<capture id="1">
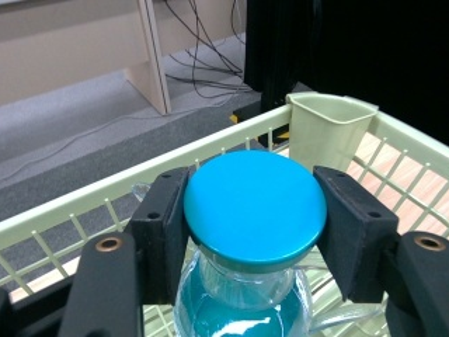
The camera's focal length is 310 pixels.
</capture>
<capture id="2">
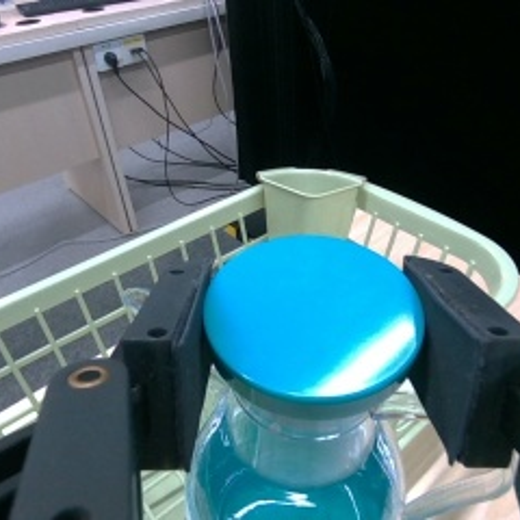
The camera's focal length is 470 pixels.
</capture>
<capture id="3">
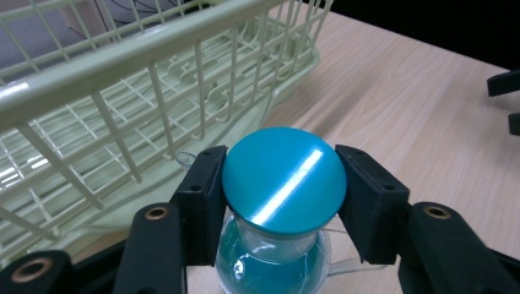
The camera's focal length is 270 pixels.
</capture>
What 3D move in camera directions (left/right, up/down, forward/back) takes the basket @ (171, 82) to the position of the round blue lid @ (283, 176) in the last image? Right 10.7cm, down 8.2cm and back 22.1cm
